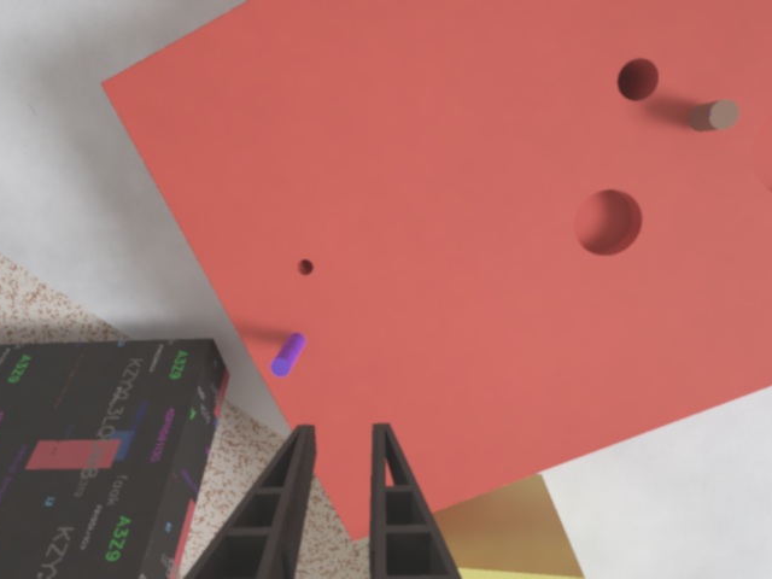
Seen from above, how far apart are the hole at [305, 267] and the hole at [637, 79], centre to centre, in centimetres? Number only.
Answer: 10.5
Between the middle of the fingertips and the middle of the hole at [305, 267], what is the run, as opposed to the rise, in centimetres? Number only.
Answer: 3.4
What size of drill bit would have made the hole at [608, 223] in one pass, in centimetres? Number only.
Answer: 1.9
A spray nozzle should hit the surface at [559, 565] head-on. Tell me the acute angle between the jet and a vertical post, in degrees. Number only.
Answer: 90
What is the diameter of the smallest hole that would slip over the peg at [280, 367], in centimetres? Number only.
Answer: 0.5
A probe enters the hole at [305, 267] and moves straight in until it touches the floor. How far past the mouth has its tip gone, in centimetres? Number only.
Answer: 0.8
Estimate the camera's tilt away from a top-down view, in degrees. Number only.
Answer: 14
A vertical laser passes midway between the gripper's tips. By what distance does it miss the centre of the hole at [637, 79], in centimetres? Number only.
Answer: 11.1
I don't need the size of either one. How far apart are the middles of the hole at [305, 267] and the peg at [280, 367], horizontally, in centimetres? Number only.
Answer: 2.3
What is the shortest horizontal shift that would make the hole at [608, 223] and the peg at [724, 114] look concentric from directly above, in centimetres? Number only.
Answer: 3.6
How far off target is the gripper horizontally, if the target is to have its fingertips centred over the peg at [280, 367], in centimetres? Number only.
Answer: 2.1
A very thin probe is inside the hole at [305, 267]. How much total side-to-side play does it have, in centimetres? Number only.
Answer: 0.5
